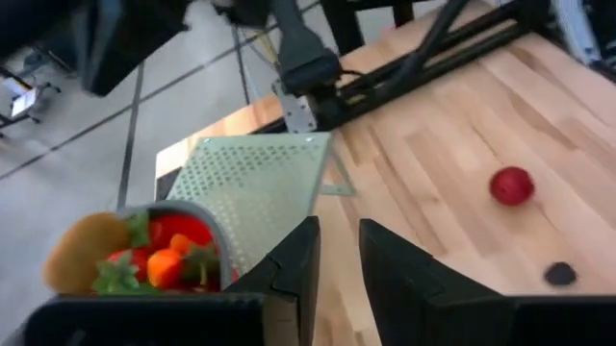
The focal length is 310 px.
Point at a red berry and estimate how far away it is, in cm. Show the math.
Position in the image: (512, 186)
Endpoints: (512, 166), (512, 205)
Apparent size = 205 - 166 = 39 px
Actual size ≈ 4.5 cm
Depth = focal length * actual size / apparent size = 310 * 4.5 / 39 = 35.8 cm
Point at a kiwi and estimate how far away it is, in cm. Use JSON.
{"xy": [97, 235], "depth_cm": 26.1}
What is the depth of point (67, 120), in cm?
309.9
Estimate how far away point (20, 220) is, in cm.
243.4
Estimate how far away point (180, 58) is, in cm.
298.5
